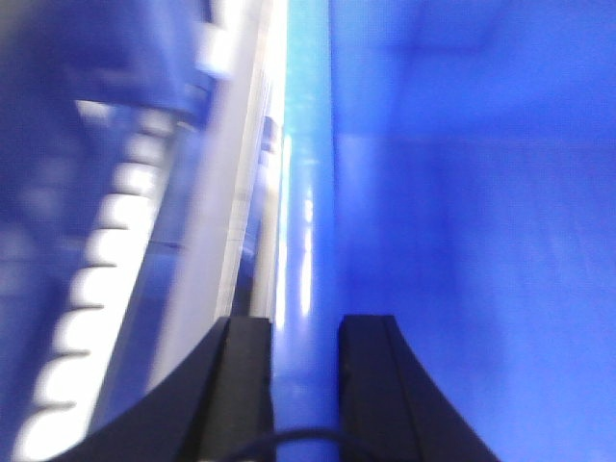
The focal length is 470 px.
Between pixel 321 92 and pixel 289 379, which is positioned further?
pixel 321 92

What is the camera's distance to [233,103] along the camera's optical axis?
1.475ft

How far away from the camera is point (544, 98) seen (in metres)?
0.305

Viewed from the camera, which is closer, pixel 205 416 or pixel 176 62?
pixel 205 416

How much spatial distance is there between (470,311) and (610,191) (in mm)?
145

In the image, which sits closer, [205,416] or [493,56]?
[205,416]

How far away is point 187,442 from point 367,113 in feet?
0.821

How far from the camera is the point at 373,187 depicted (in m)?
0.309

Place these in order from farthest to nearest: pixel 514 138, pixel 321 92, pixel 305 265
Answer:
pixel 514 138
pixel 321 92
pixel 305 265

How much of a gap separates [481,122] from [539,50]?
0.170 feet

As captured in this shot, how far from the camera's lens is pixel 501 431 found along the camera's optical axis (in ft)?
0.792

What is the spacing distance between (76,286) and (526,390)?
30.6 cm

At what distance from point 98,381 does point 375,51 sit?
27.9 centimetres

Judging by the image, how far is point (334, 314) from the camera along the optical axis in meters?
0.112

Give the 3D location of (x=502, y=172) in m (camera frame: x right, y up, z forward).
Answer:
(0.132, 0.024, 0.305)

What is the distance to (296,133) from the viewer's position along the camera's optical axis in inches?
5.18

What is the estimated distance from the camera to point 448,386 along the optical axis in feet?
0.764

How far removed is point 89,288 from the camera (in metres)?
0.360

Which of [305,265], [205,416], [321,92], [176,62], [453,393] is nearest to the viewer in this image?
[205,416]

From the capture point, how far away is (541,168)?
312mm

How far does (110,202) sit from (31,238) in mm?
88

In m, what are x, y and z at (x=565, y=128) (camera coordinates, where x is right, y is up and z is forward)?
(0.180, 0.055, 0.321)

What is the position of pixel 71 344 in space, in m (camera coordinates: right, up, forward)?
(-0.157, -0.094, 0.336)
